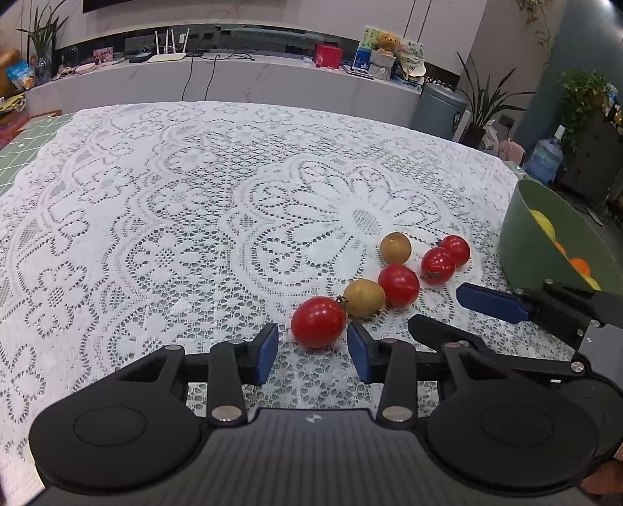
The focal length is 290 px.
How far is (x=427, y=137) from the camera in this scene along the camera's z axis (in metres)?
0.495

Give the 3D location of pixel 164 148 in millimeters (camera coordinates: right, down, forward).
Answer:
(-179, -135, 300)

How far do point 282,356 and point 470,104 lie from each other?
2.089 m

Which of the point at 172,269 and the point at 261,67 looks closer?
the point at 172,269

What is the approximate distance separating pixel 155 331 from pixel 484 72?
7.401ft

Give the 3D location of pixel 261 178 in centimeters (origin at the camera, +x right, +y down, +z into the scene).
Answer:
(-5.3, -8.4, 28.8)

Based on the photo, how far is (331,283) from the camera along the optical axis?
21.4cm

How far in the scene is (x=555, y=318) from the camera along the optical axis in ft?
0.403

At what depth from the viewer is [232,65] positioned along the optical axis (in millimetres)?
1156

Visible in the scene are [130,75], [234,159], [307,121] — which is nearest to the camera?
[234,159]

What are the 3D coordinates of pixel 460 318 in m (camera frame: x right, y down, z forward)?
(0.122, 0.048, 0.215)

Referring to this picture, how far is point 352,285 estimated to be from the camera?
19.0cm

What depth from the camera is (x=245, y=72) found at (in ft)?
3.920

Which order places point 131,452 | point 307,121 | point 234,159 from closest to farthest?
point 131,452
point 234,159
point 307,121

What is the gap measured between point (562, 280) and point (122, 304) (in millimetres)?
336

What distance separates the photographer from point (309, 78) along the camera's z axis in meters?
1.273

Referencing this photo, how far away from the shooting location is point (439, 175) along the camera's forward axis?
0.386m

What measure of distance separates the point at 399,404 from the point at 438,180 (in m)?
0.377

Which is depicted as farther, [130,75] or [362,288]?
[130,75]

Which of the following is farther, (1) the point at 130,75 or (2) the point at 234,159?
(1) the point at 130,75

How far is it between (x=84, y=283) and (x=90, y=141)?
0.268 metres

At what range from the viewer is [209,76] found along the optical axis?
1173mm

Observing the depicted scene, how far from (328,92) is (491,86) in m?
1.237
